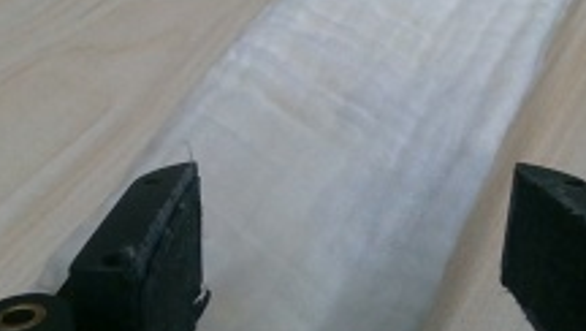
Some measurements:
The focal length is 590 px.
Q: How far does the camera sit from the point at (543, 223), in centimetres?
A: 8.8 centimetres
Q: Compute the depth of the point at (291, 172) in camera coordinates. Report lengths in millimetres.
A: 153 millimetres
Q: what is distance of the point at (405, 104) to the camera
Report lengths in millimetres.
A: 166 millimetres
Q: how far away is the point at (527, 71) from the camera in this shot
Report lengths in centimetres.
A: 17.4 centimetres
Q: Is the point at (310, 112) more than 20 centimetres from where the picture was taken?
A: Nope
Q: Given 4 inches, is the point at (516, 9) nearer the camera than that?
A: Nope
